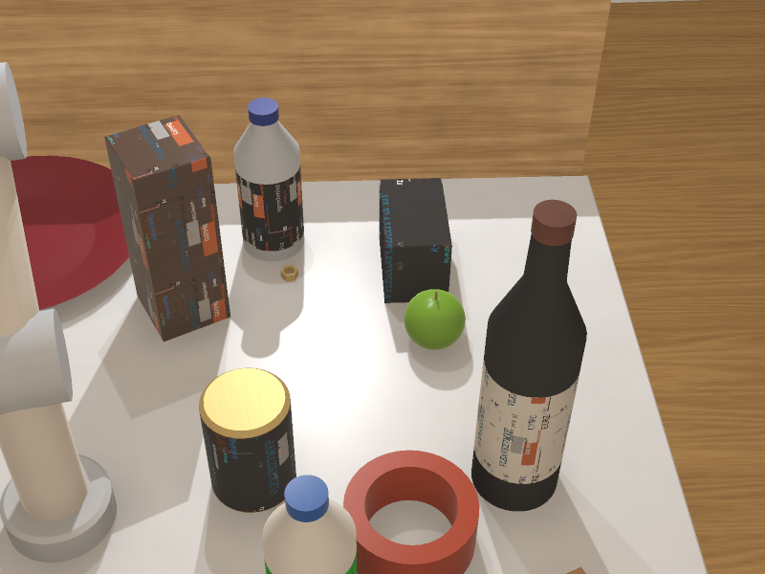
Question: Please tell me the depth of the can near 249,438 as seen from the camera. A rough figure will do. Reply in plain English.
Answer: The depth at the can near 249,438 is 0.84 metres.

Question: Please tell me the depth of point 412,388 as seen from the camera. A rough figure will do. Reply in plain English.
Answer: The depth at point 412,388 is 1.02 metres.

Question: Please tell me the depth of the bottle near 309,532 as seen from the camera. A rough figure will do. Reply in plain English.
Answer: The depth at the bottle near 309,532 is 0.73 metres.

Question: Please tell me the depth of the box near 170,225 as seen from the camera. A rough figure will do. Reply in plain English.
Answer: The depth at the box near 170,225 is 0.97 metres.

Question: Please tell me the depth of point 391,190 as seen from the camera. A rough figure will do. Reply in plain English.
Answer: The depth at point 391,190 is 1.11 metres.

